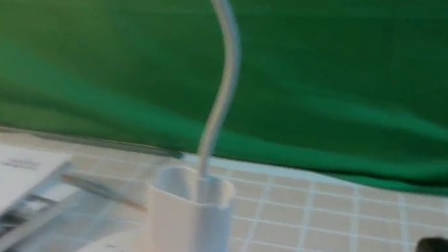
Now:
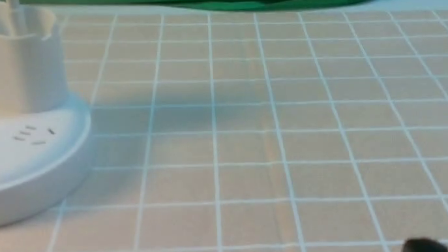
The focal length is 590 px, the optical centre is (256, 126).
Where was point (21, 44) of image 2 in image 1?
[200, 210]
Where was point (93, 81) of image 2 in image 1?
[244, 240]
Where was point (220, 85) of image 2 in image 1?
out of view
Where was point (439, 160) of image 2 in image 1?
out of view
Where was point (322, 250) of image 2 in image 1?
out of view
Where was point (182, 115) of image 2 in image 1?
out of view
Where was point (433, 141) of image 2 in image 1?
out of view
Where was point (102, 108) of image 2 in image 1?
out of view
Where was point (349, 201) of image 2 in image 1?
out of view
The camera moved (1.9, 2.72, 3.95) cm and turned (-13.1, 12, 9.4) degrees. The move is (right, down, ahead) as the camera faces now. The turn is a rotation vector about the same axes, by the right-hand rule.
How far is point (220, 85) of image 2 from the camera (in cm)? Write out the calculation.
Match in image 1: out of view, so can't triangulate
Depth ≈ 49.0 cm
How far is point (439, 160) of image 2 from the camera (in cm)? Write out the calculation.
Match in image 1: out of view, so can't triangulate
Depth ≈ 41.2 cm
